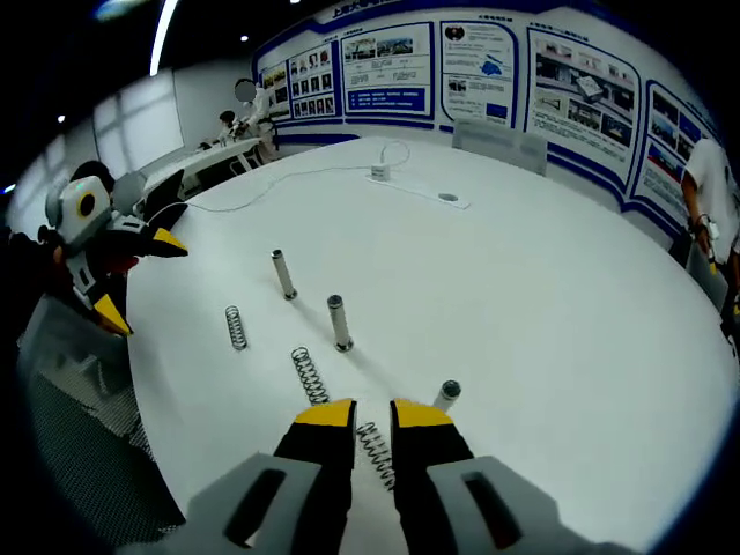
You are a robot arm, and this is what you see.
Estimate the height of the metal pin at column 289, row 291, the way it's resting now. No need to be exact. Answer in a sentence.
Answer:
It stands 58 mm high.
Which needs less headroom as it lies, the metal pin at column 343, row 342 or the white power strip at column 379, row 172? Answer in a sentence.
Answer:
The white power strip is less tall.
